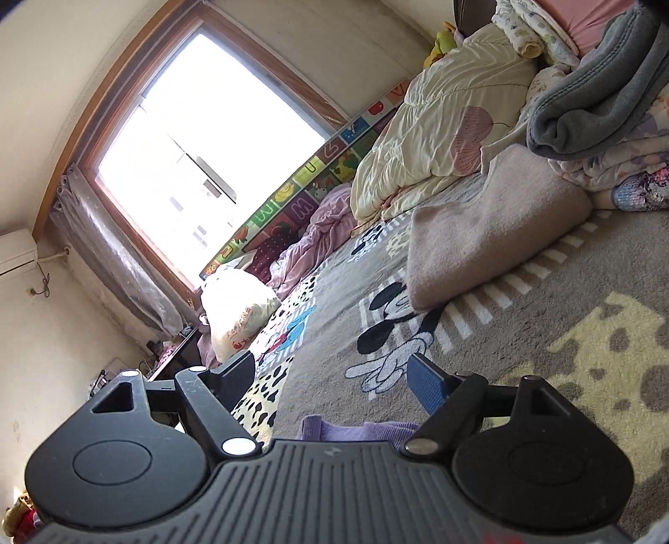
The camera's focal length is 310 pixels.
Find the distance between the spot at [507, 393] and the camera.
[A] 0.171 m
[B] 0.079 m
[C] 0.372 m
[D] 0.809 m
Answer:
B
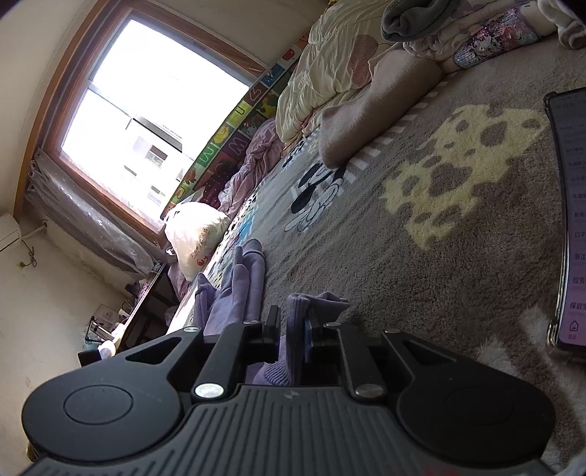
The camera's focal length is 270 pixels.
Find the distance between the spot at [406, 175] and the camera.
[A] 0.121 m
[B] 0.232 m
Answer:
B
